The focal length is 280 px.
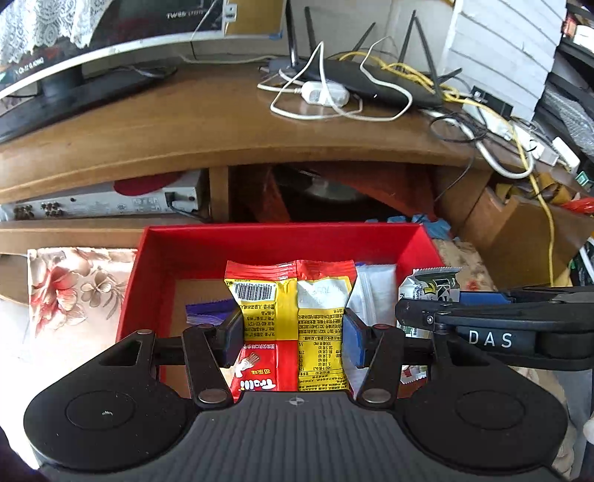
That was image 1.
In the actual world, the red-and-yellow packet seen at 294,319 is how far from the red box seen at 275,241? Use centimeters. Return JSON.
{"value_cm": 13.3}

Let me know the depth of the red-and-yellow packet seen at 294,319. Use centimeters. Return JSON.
{"value_cm": 13.6}

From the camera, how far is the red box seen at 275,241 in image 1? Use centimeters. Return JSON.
{"value_cm": 26.1}

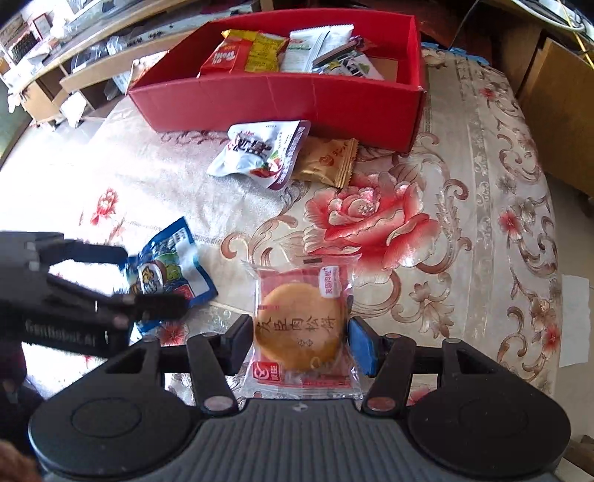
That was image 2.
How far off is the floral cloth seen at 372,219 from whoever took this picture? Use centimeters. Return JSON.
{"value_cm": 19.5}

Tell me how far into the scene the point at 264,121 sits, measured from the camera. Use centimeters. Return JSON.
{"value_cm": 22.4}

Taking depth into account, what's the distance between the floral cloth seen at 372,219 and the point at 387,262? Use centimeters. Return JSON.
{"value_cm": 3.5}

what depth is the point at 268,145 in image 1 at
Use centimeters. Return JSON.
{"value_cm": 22.9}

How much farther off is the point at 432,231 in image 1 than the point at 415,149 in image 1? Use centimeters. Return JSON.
{"value_cm": 9.9}

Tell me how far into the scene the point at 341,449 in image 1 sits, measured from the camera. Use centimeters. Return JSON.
{"value_cm": 4.4}

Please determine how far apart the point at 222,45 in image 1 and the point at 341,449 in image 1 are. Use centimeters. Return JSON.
{"value_cm": 67.7}

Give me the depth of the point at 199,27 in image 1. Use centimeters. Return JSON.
{"value_cm": 28.4}

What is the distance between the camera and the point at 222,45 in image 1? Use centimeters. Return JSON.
{"value_cm": 47.4}

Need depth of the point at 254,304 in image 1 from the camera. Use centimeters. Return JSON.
{"value_cm": 13.8}

